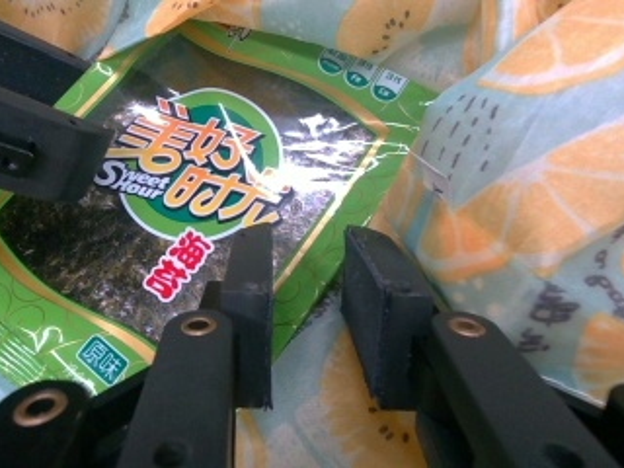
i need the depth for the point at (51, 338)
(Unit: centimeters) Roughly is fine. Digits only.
10
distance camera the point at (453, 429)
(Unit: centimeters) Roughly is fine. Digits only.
6
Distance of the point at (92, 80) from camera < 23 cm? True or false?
true
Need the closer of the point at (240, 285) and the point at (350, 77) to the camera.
point at (240, 285)
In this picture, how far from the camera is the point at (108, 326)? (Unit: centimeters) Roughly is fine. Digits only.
10
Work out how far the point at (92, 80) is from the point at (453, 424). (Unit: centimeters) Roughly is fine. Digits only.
13
